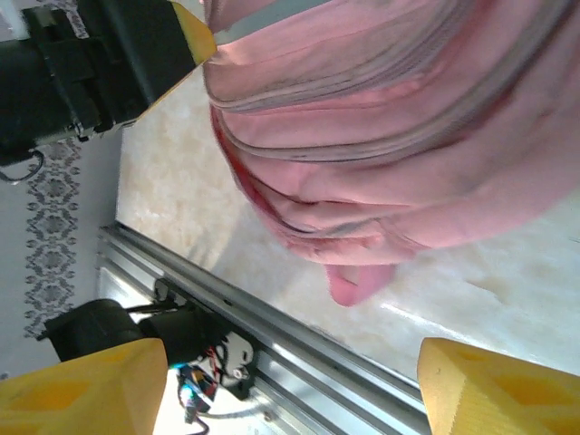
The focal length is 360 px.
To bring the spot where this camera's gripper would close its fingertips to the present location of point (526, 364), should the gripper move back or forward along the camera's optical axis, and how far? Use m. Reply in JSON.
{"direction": "back", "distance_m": 0.019}

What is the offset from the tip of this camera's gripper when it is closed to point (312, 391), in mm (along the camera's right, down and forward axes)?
(19, 117, 224)

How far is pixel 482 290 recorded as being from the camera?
0.224 m

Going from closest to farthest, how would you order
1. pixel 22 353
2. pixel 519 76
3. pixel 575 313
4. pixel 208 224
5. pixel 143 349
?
pixel 143 349, pixel 519 76, pixel 575 313, pixel 208 224, pixel 22 353

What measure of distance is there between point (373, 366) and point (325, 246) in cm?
11.4

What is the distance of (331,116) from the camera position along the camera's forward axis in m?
0.211

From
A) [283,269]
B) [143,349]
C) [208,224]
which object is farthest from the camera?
[208,224]

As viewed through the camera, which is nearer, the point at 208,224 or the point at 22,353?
the point at 208,224

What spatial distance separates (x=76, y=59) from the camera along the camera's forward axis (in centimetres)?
17.4

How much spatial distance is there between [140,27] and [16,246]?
0.503 metres

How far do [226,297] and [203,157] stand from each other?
162 millimetres

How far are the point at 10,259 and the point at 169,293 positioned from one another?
0.280m

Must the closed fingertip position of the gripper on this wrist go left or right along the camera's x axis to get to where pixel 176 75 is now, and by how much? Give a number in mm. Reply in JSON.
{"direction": "left", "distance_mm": 65}

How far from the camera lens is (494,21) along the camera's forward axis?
6.22 inches

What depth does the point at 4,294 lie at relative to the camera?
53.5 cm

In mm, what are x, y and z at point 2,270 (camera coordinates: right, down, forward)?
(-430, 73, 526)

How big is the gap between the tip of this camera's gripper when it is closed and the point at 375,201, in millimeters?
130

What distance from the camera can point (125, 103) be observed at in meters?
0.192

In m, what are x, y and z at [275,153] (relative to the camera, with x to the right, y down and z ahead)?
(-0.010, -0.047, 0.247)

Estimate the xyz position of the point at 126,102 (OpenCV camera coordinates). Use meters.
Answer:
(-0.089, -0.064, 0.192)

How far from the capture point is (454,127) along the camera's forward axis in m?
0.175

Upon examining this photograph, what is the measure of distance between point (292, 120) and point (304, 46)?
4.5cm

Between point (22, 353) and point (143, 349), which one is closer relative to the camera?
point (143, 349)

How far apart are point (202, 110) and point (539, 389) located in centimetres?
40.3

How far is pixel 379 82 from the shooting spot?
0.611 feet

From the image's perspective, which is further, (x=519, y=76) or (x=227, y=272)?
(x=227, y=272)

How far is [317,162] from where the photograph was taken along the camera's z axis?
227mm
